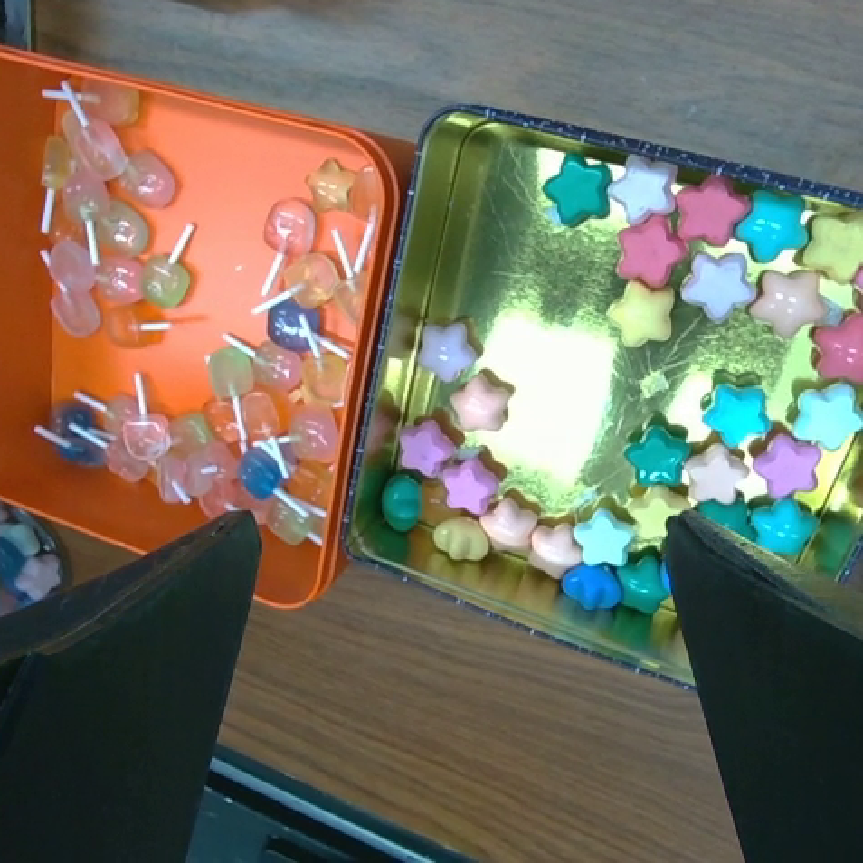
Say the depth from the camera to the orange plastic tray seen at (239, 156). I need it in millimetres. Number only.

292

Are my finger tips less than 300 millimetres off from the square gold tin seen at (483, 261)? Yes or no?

Yes

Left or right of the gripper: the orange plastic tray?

left

